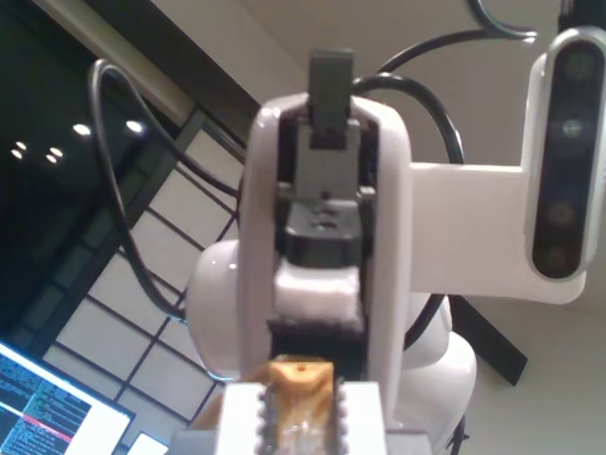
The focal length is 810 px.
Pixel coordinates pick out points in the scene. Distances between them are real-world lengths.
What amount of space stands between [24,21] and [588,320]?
226.6 cm

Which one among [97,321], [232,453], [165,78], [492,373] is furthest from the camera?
[492,373]

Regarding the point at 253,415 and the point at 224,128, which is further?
the point at 224,128

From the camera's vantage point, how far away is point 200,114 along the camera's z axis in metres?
2.75

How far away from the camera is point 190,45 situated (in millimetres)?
2607

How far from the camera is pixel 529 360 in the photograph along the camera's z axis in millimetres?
3149

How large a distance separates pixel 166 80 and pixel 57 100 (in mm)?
353

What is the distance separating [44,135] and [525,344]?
195.6 cm

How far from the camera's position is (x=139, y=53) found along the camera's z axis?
2.67 meters

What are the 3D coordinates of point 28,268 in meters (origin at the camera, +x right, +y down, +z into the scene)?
(-0.834, 0.125, 2.494)

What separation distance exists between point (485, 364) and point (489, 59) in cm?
144.2

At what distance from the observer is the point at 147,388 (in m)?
2.39

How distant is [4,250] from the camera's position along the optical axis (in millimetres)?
2471

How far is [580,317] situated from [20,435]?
2089mm

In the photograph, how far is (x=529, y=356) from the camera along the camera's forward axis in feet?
10.36

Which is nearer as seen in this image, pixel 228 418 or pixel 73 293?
pixel 228 418

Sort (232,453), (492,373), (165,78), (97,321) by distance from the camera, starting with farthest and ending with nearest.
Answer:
(492,373)
(165,78)
(97,321)
(232,453)

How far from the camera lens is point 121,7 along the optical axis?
2549 millimetres

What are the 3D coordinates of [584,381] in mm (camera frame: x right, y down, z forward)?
(1021, 558, 2940)

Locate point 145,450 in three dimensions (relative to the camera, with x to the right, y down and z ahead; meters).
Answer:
(-0.437, 0.617, 2.270)

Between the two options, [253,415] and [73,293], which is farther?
[73,293]

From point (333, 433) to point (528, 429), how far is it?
3046mm

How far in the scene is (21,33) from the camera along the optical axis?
2591 mm
